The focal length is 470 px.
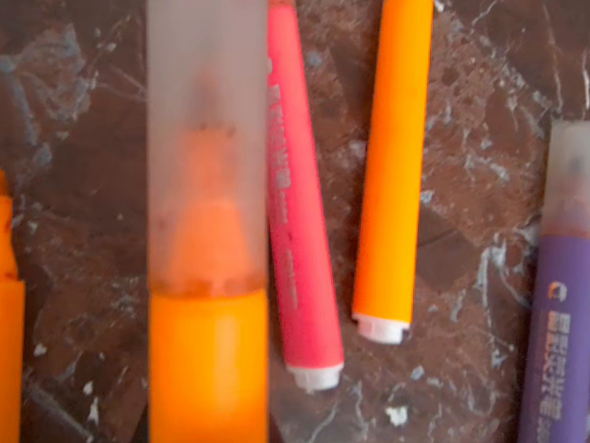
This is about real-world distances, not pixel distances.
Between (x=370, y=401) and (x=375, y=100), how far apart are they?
3.23 inches

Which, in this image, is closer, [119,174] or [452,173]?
[119,174]

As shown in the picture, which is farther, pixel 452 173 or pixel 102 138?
pixel 452 173

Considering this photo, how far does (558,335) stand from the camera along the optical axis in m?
0.159

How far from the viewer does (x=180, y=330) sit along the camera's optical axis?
57mm

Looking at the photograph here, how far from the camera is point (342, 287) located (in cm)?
14.8

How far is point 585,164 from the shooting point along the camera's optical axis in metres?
0.167

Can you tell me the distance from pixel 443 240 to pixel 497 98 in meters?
0.051

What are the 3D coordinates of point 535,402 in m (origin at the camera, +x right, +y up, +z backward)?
(0.067, -0.047, -0.158)

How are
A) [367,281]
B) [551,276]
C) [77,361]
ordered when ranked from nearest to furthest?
[77,361] → [367,281] → [551,276]

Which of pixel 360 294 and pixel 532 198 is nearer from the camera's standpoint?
pixel 360 294

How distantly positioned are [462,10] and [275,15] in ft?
0.247

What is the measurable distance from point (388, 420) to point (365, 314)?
3.2cm

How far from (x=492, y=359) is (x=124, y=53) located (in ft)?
0.463

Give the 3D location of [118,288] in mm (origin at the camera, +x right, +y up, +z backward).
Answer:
(-48, -17, -125)

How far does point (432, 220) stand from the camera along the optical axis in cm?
16.0

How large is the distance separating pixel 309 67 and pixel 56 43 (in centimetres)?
7.7

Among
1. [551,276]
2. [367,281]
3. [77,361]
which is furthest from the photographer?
[551,276]

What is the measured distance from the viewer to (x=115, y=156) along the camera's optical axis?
0.126 m

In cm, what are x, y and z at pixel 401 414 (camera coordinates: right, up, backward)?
(2.9, -5.1, -15.2)

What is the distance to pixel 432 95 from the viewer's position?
164 millimetres

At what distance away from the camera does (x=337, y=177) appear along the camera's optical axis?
0.149 metres

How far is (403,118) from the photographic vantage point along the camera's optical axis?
0.143 m
